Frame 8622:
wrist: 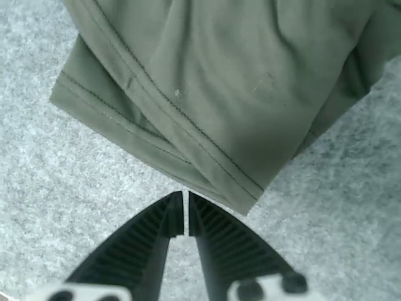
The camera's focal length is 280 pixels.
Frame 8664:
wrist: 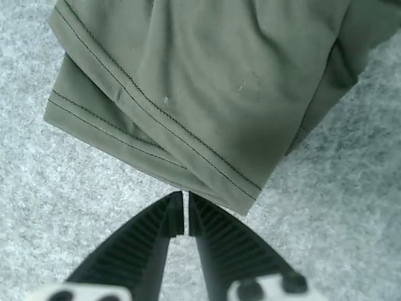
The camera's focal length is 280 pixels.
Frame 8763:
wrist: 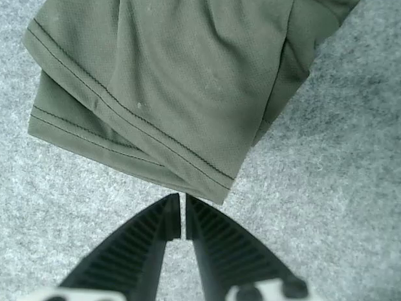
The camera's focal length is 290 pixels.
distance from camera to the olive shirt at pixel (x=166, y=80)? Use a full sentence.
Seen from the camera, the olive shirt at pixel (x=166, y=80) lies at a depth of 7.1 in.

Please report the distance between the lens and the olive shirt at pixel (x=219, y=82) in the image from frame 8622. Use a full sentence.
Measured from the camera, the olive shirt at pixel (x=219, y=82) in the image from frame 8622 is 6.3 in away.

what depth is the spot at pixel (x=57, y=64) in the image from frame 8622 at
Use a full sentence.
Judging by eye, the spot at pixel (x=57, y=64) in the image from frame 8622 is 7.0 in from the camera.

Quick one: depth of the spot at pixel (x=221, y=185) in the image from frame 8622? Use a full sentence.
Seen from the camera, the spot at pixel (x=221, y=185) in the image from frame 8622 lies at a depth of 6.5 in.

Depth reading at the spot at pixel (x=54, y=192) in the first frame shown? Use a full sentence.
The camera sees the spot at pixel (x=54, y=192) in the first frame shown at a depth of 7.6 in.

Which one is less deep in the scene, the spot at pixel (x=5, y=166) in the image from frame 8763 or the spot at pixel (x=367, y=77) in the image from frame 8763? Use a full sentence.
Of the spot at pixel (x=367, y=77) in the image from frame 8763 and the spot at pixel (x=5, y=166) in the image from frame 8763, the one nearer the lens is the spot at pixel (x=367, y=77) in the image from frame 8763.

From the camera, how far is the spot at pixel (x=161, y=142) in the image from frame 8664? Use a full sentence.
The image puts the spot at pixel (x=161, y=142) in the image from frame 8664 at a depth of 6.7 in.

